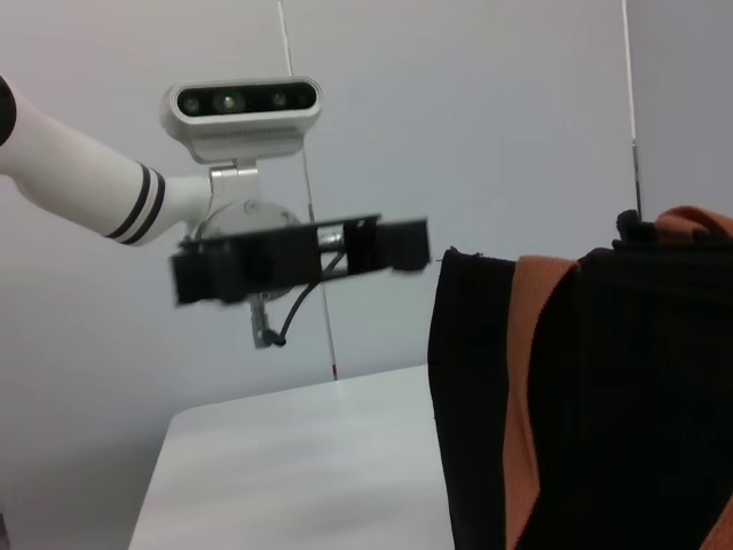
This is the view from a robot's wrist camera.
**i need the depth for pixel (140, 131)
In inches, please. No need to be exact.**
About 30 inches from the camera.

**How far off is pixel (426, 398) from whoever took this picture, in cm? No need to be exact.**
Roughly 72 centimeters from the viewpoint.

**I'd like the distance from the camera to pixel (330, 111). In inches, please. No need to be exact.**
Somewhere near 31 inches.

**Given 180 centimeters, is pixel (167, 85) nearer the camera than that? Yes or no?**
yes

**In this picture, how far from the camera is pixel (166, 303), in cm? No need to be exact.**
That's 79 centimeters.

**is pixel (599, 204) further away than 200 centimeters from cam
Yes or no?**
no

